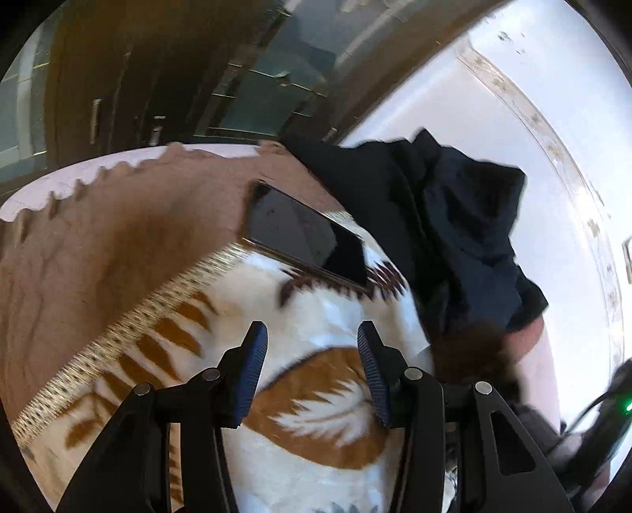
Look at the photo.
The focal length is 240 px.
Is the spot at (317, 368) nearer to the camera than the spot at (122, 344), or the other way round? Answer in a sentence.
Answer:
I'd say the spot at (122, 344).
Is the spot at (335, 425) nearer to the camera than the spot at (245, 61), or the other way round? Answer in a sentence.
Answer:
I'd say the spot at (335, 425).
Is the spot at (196, 242) nearer to the camera than the spot at (329, 367), or the other way round? Answer in a sentence.
Answer:
I'd say the spot at (196, 242).
What's the distance from my viewpoint to the spot at (273, 311), in inches? Answer in a sentence.
Answer:
That's 6.6 in.
I need the actual distance from the spot at (196, 242) to the spot at (317, 368), not the on-screen one. Report lengths in inches. Tell me briefly.
Answer:
Estimated: 4.9 in.
